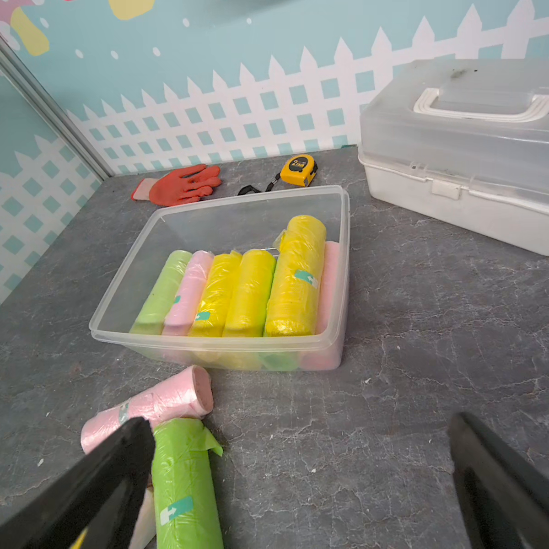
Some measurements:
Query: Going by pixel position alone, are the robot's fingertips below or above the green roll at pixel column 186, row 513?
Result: Above
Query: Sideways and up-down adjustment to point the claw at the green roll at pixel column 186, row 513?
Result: Left by 95 mm and down by 204 mm
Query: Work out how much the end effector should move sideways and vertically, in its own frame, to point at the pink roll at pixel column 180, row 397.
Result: Left by 126 mm and down by 175 mm
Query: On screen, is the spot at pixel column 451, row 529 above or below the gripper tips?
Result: Below
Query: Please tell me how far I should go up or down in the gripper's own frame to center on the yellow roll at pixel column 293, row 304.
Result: Down by 73 mm
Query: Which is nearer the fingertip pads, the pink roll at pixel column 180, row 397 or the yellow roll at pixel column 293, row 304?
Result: The yellow roll
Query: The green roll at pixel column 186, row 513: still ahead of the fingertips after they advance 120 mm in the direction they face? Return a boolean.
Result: False
